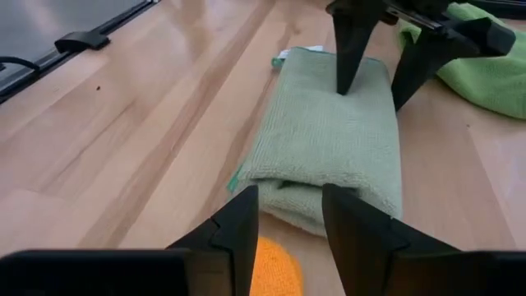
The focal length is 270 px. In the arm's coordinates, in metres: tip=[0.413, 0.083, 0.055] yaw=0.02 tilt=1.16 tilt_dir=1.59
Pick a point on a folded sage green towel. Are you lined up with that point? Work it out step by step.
Folded sage green towel: at (329, 141)
Going straight down, the gripper lands at: (282, 252)
Error right in the image ≈ 0.034 m
Error up in the image ≈ 0.068 m
Image right, in the arm's axes = (cos(yaw), sin(yaw)) = (cos(0.02), sin(0.02)) = (1.000, 0.020)
Image up, in the arm's axes = (-sin(yaw), cos(yaw)) = (-0.020, 1.000)
Move = error right × image right + error up × image up = 0.034 × (1.000, 0.020) + 0.068 × (-0.020, 1.000) = (0.033, 0.069) m
New position = tip + move = (0.413, 0.083) + (0.033, 0.069) = (0.446, 0.152) m
Length of the move = √(0.033² + 0.069²) = 0.076 m
Lined up (within 0.02 m)? 0.076 ≥ 0.02, so no
